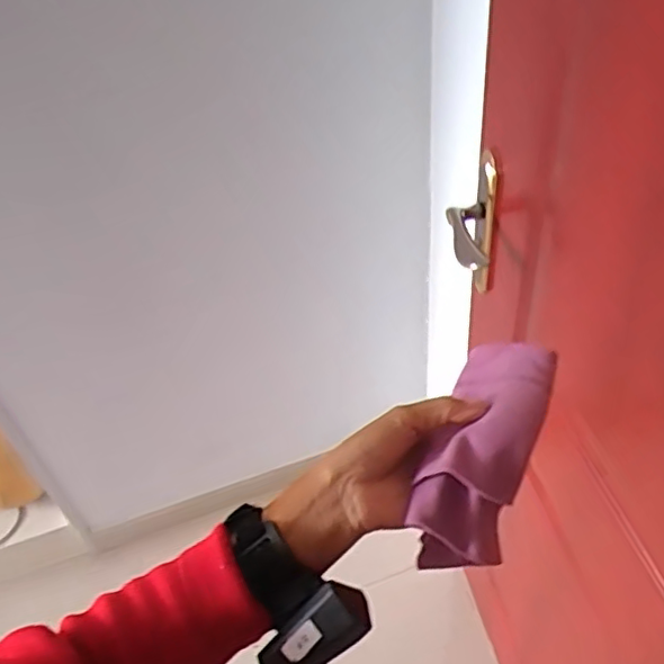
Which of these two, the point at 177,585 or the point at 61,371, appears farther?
the point at 61,371

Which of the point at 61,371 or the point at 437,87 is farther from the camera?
the point at 61,371

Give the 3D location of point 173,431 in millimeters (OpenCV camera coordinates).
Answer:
(-361, 228, 1492)

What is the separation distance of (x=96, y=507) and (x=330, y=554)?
49.70 inches

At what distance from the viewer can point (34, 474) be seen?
4.781ft

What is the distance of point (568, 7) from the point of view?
57.8 cm

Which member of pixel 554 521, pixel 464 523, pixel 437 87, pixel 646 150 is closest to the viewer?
pixel 464 523

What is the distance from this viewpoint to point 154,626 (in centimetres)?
39.5

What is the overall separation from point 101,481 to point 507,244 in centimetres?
108.4

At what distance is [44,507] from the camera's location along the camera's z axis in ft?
4.923

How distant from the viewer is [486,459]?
0.401 m

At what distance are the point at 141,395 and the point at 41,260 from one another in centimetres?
44.1

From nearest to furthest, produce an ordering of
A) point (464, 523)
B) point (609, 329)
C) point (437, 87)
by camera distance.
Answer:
1. point (464, 523)
2. point (609, 329)
3. point (437, 87)

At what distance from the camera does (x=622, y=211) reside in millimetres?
573

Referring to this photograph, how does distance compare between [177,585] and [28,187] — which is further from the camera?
[28,187]

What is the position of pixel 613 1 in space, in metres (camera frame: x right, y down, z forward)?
(0.216, -0.254, 0.501)

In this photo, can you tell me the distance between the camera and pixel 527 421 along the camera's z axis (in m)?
0.406

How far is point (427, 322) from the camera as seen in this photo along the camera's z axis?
1.493 m

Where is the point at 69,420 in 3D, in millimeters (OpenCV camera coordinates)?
(-563, 189, 1400)

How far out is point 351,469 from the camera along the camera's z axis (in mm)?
406

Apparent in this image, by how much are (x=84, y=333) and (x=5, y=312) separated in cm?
14.4

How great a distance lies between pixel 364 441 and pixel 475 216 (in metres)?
0.490

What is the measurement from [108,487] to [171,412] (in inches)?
9.41
